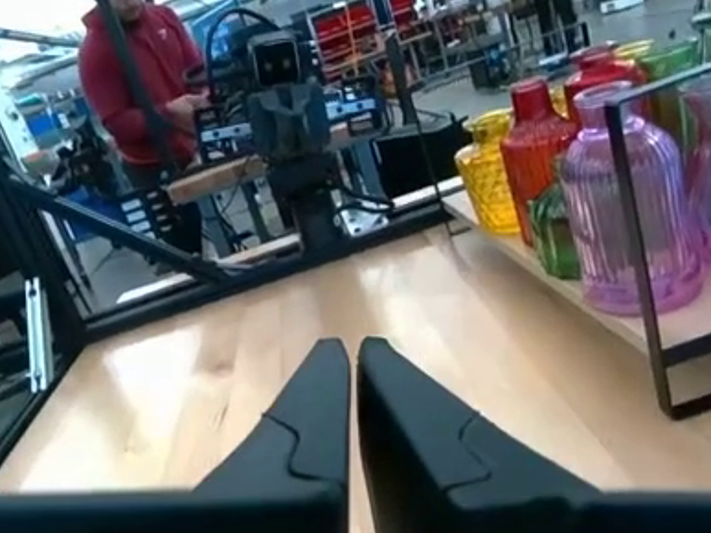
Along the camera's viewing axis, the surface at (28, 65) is 139.3 inches out.
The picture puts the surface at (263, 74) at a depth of 23.7 inches.
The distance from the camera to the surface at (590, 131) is 14.5 inches.
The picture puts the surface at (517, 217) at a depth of 20.1 inches.
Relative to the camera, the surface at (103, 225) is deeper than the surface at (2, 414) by 4.9 inches.
